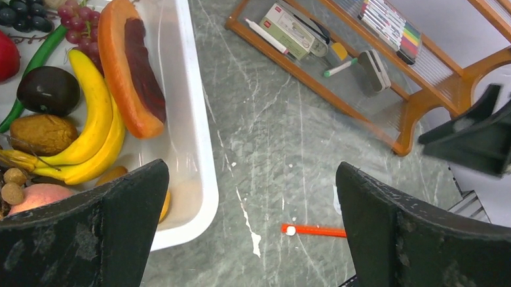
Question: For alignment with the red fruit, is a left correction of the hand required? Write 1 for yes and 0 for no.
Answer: 1

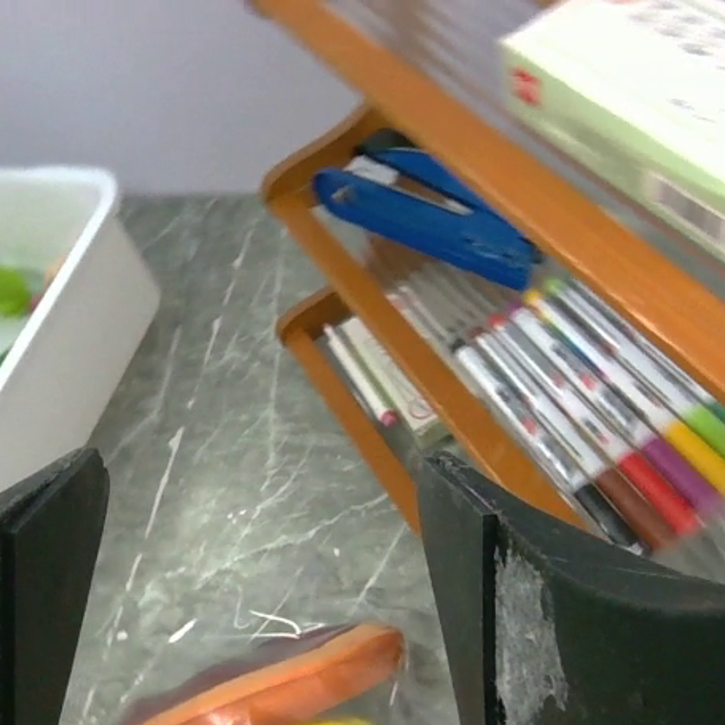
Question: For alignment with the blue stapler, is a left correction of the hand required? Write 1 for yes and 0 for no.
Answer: 0

